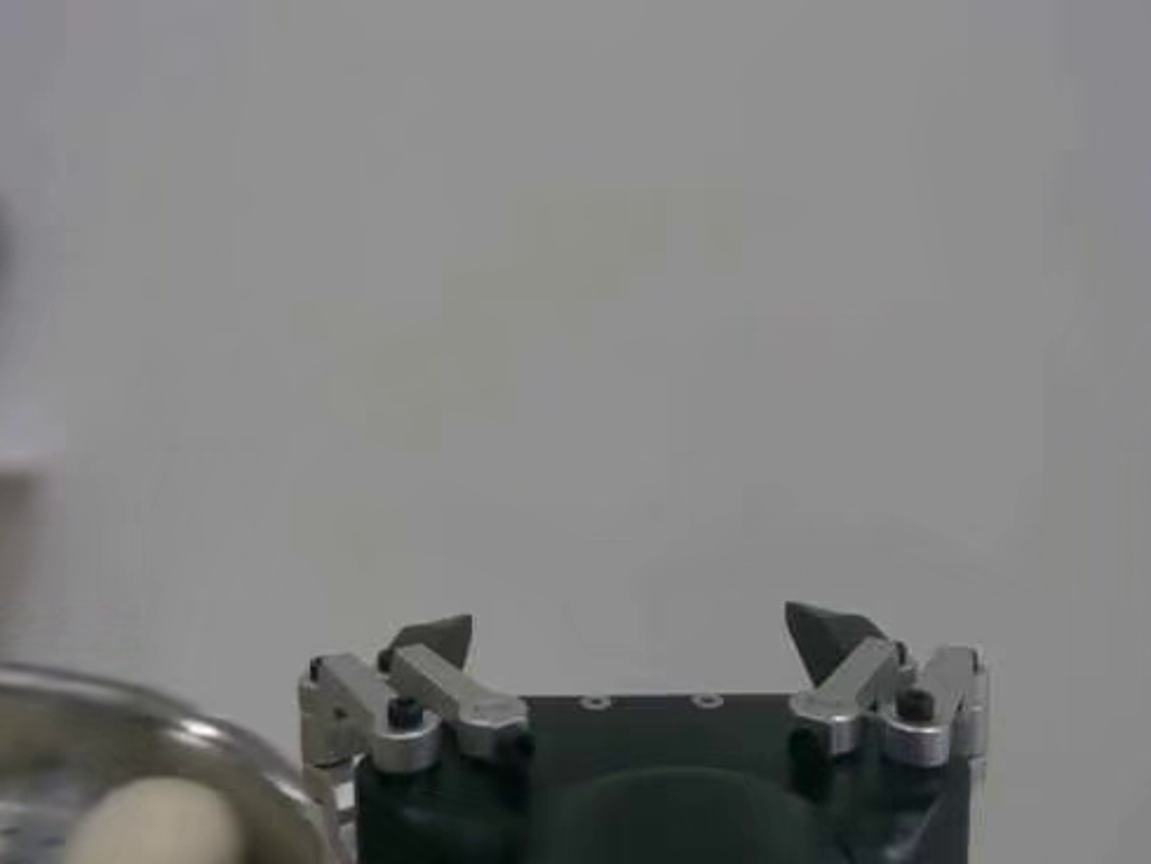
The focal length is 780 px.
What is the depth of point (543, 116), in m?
0.687
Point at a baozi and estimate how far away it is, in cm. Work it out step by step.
Position in the image: (158, 820)
Edges: (85, 820), (238, 820)
Span in pixels = 238 - 85 = 153 px
True span ≈ 7.1 cm
Depth = focal length × true span / span in pixels = 780 × 7.1 / 153 = 36.2 cm
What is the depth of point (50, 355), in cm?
89.5
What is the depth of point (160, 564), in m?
0.763
